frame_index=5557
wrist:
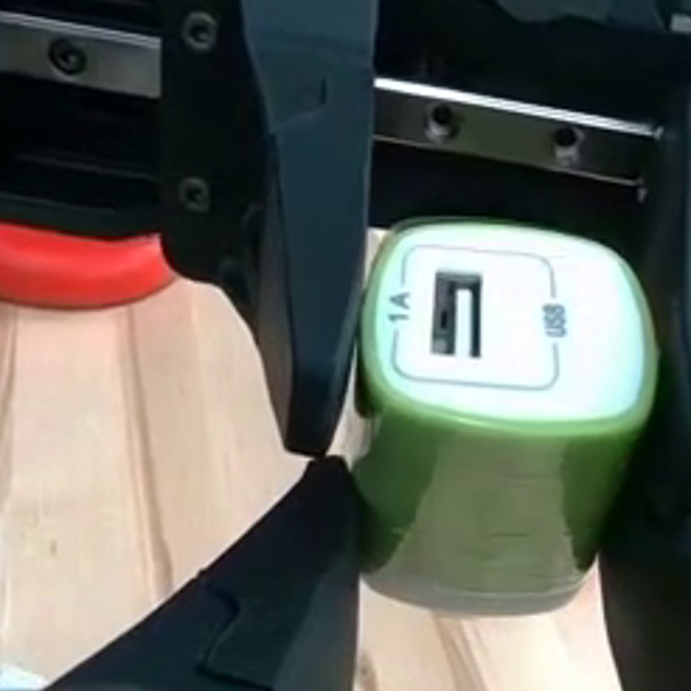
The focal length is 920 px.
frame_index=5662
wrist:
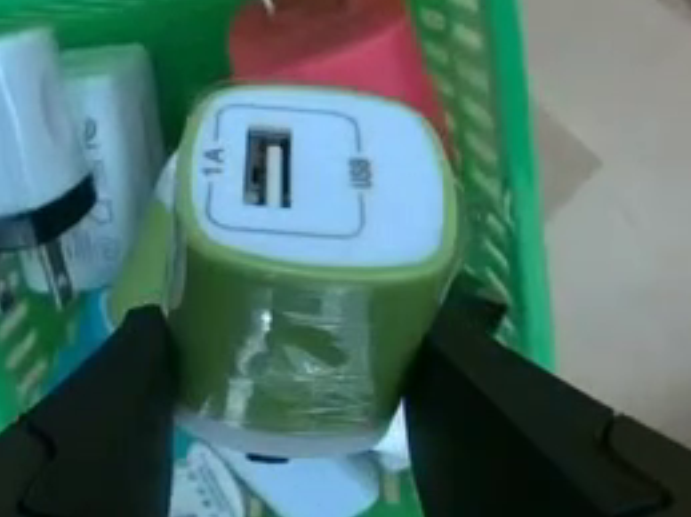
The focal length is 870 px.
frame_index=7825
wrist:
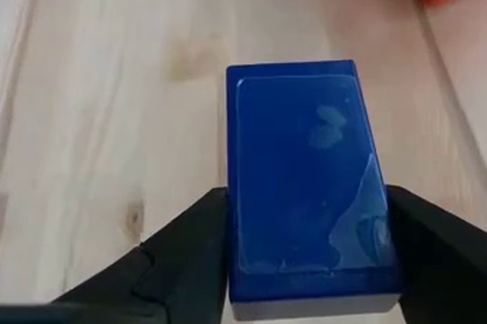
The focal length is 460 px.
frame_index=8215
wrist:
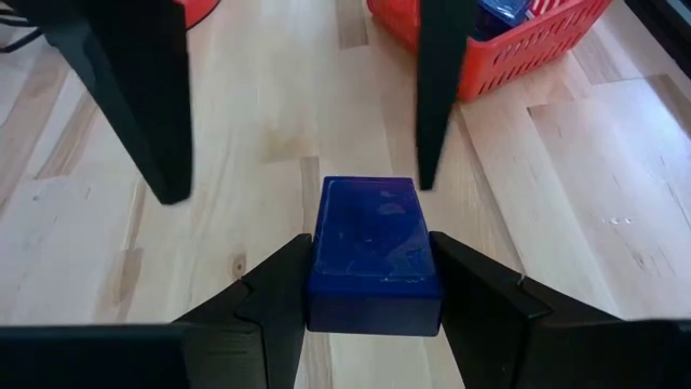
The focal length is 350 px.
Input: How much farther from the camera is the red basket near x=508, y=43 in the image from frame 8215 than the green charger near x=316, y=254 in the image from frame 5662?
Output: 9.9 cm
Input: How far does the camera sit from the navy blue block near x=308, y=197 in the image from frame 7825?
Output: 9.7 cm
